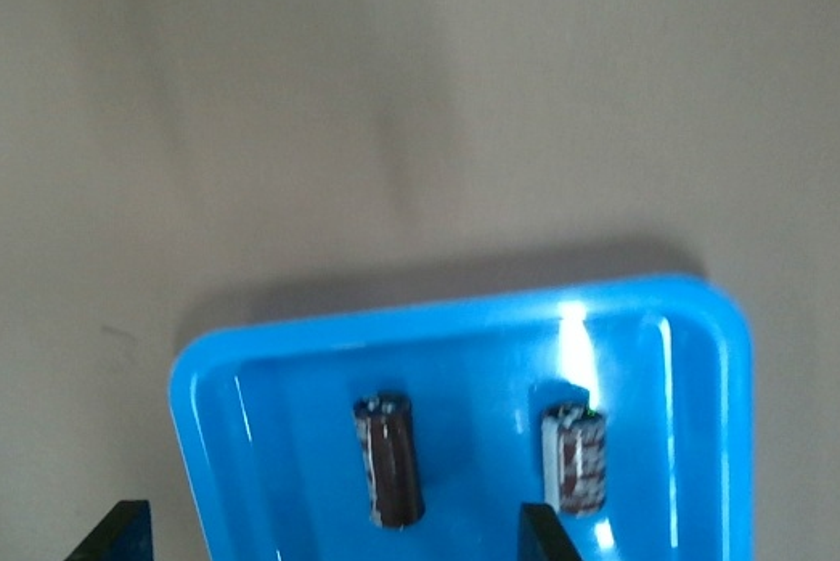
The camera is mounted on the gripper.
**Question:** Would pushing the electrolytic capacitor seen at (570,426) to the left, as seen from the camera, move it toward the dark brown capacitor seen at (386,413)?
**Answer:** yes

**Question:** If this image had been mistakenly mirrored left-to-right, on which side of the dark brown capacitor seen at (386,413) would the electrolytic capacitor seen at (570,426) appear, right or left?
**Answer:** left

